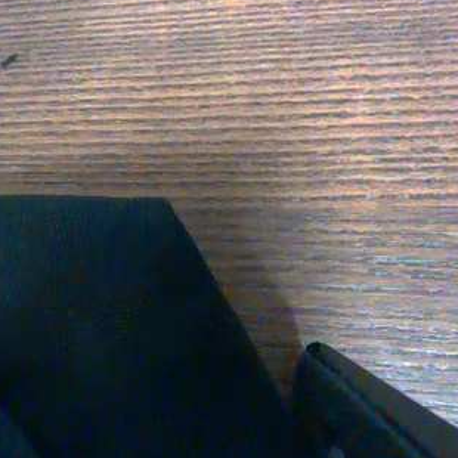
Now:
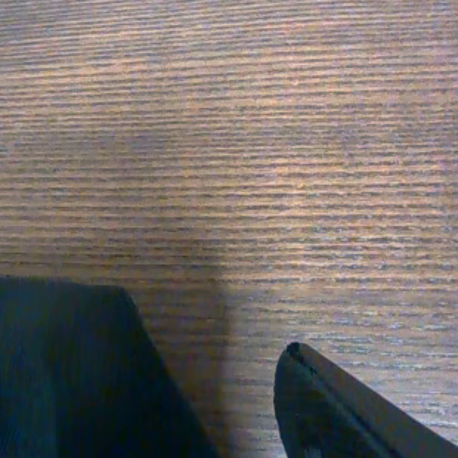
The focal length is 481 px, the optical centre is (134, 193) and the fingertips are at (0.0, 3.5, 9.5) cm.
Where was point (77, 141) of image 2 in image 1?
[107, 47]
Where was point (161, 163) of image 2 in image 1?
[203, 68]
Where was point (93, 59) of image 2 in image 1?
out of view
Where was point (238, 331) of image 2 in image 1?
[293, 255]
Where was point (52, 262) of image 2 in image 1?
[81, 181]
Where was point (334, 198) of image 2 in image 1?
[408, 103]
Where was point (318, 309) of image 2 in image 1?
[388, 229]
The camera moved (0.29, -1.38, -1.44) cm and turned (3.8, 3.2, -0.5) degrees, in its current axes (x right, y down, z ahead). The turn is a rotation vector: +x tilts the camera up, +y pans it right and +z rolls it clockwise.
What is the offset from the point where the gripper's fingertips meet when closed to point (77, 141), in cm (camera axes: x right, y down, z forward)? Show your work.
Match in image 1: (107, 47)
Lens distortion: small
With the camera's turn undone = (107, 47) rotated by (-3.8, -3.2, 0.5) degrees = (82, 80)
Parallax in y = 80 - 141 = -61 px
Pixels from centre = 80 - 193 = -113 px
Depth = (focal length * move down - pixels from centre * move ahead) / parallax = (481 * (-1.38) - (-113) * (-1.44)) / (-61) = (-663.78 - 162.72) / (-61) = -826.5 / (-61) = 13.5 cm
Right of the camera = (x - centre x) * depth / focal length = (77 - 134) * 13.5 / 481 = -1.6 cm
Down from the camera = (y - centre y) * depth / focal length = (141 - 193) * 13.5 / 481 = -1.5 cm
From the fingertips = (right, down, depth) - fingertips = (-1.6, -1.5, 13.5) - (0.0, 3.5, 9.5) = (-1.6, -5.0, 4.0) cm
Between the fingers? no
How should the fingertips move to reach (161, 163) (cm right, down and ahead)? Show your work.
Match in image 1: (203, 68)
Lens distortion: small
With the camera's turn undone = (203, 68) rotated by (-3.8, -3.2, 0.5) degrees = (176, 103)
Parallax in y = 103 - 163 = -60 px
Pixels from centre = 103 - 193 = -90 px
Depth = (focal length * move down - pixels from centre * move ahead) / parallax = (481 * (-1.38) - (-90) * (-1.44)) / (-60) = (-663.78 - 129.6) / (-60) = -793.38 / (-60) = 13.2 cm
Right of the camera = (x - centre x) * depth / focal length = (161 - 134) * 13.2 / 481 = 0.7 cm
Down from the camera = (y - centre y) * depth / focal length = (163 - 193) * 13.2 / 481 = -0.8 cm
From the fingertips = (right, down, depth) - fingertips = (0.7, -0.8, 13.2) - (0.0, 3.5, 9.5) = (0.7, -4.3, 3.7) cm
Between the fingers? no
